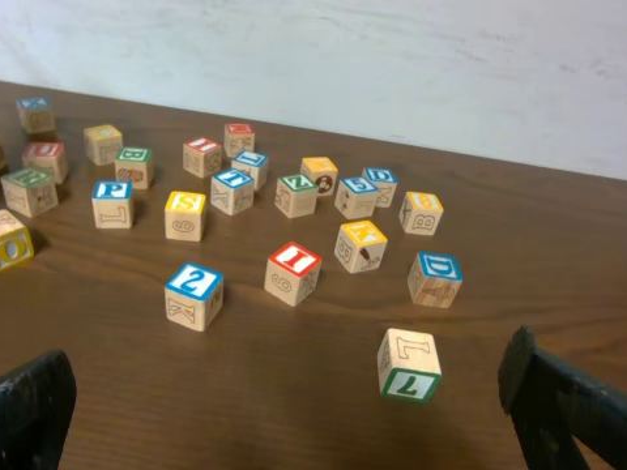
Which is nearer to the fingertips of the gripper, the yellow-faced cube near <187, 203> or the block near <196, 285>? Reply in plain English. -> My pick is the block.
